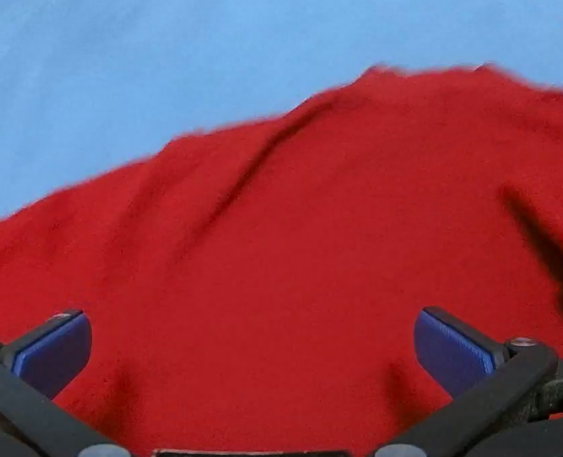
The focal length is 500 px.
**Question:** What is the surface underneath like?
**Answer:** It is a plain, light blue surface.

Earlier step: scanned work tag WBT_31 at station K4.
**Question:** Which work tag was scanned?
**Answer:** The scanned work tag was WBT_31.

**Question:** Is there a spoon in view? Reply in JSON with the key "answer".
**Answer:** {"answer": "no"}

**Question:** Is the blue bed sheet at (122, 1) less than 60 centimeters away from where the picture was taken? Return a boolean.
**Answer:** true

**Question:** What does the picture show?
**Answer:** A two-fingered gripper with blue pads is open over a wrinkled piece of red fabric lying on a light blue surface.

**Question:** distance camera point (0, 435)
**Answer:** Looking through the camera, point (0, 435) is about 6.1 centimeters away.

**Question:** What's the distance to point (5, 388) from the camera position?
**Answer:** The range from the camera to point (5, 388) is 7.6 centimeters.

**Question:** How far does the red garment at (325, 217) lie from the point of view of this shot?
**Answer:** From the lens, the red garment at (325, 217) is about 25.8 centimeters away.

